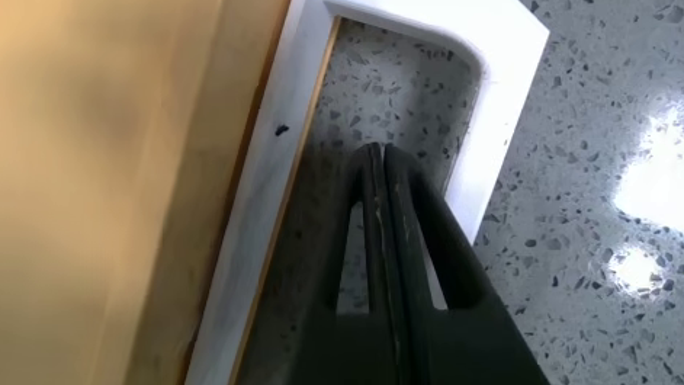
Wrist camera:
Prompt: Please report the distance between the lens and the handle located at (497, 83). Give it in mm.
Response: roughly 104 millimetres

Prompt: Compare the depth of the drawer located at (61, 141) and point (609, 148); which is closer to the camera?
Response: the drawer located at (61, 141)

Prompt: dist the drawer located at (61, 141) to the handle located at (497, 83), in mm?
Response: roughly 90 millimetres

Prompt: Can you tell how far point (143, 160) is from the camera, in mm?
Response: roughly 83 millimetres

Prompt: Work out how far point (143, 160) is from point (140, 379). Give it in mm.
Response: roughly 43 millimetres

Prompt: How distant is point (609, 148) from point (478, 179), in mm?
Response: roughly 59 millimetres

